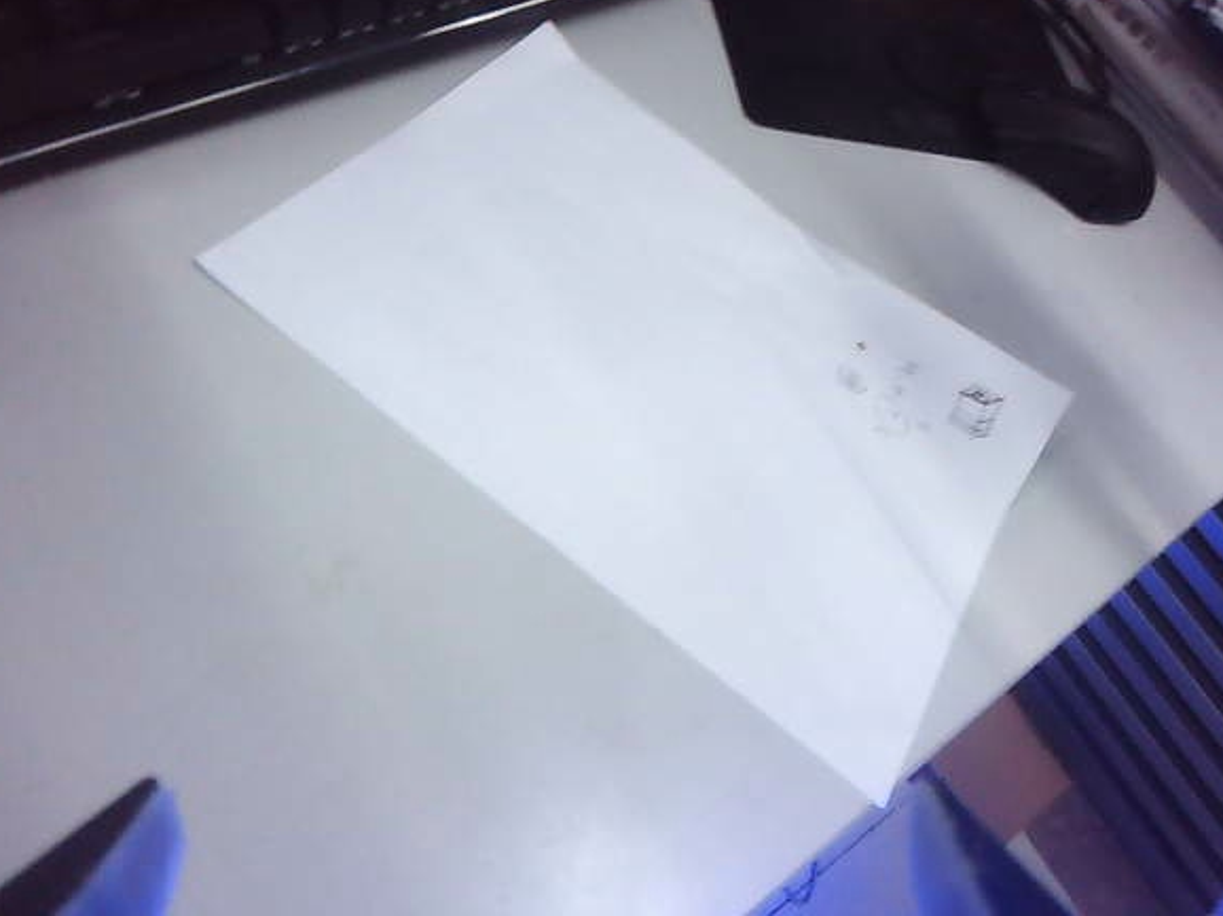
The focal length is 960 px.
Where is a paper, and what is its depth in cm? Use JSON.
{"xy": [775, 451], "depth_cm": 37.7}
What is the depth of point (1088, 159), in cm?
51.8
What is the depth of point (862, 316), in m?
0.434
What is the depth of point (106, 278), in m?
0.315
